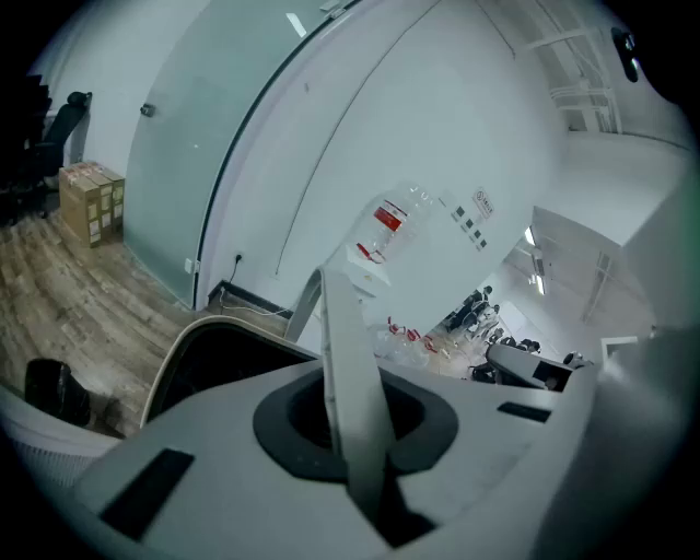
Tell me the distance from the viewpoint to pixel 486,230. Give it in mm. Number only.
1056
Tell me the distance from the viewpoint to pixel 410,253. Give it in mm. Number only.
1101
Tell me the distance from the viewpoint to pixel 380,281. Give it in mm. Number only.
852
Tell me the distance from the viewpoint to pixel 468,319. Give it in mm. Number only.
3796
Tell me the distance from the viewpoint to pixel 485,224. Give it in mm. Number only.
1031
